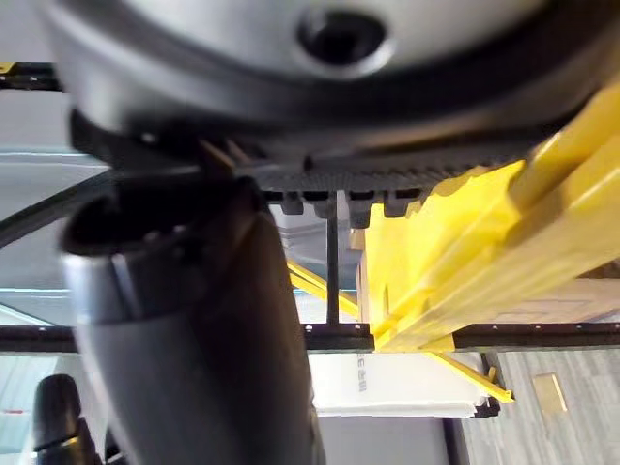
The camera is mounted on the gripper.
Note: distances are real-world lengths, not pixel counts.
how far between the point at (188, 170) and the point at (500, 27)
56 mm
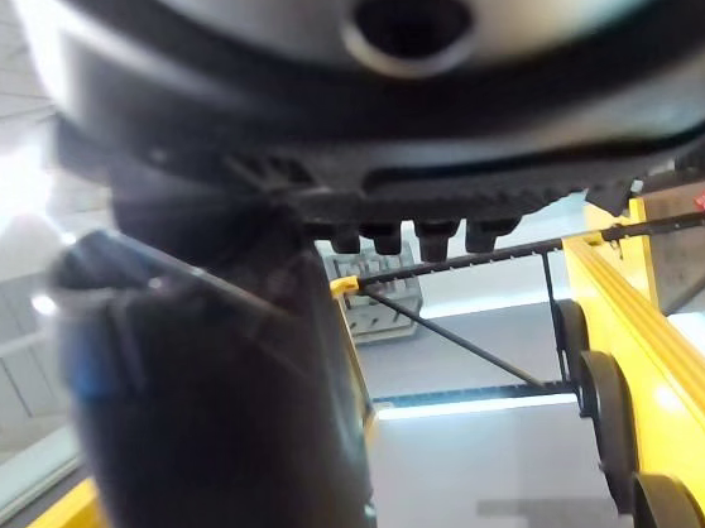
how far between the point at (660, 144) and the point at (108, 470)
100 mm
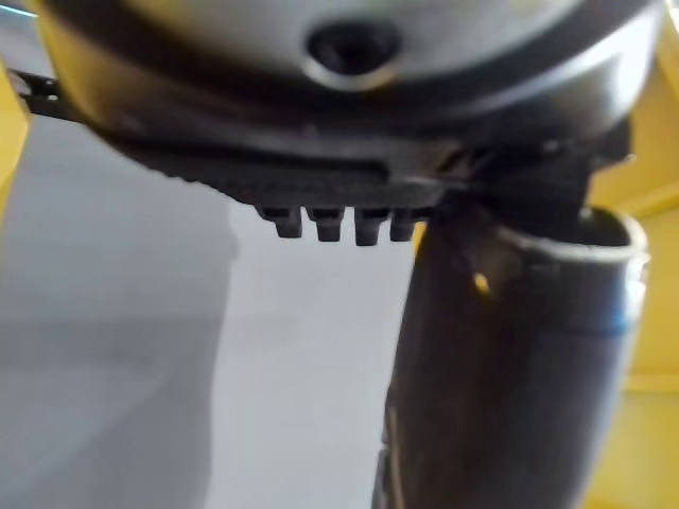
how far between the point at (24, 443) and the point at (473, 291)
265 mm
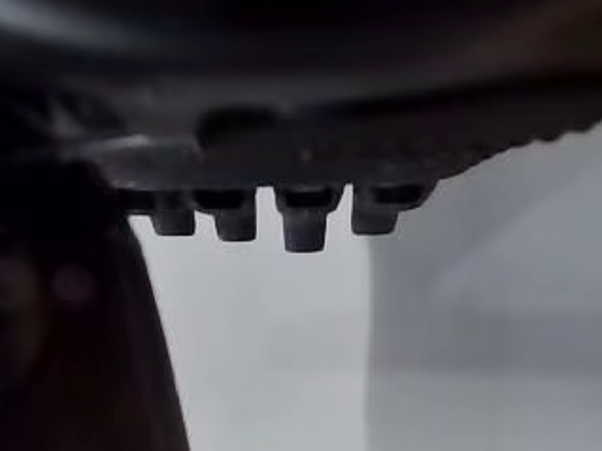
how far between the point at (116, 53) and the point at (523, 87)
39 mm
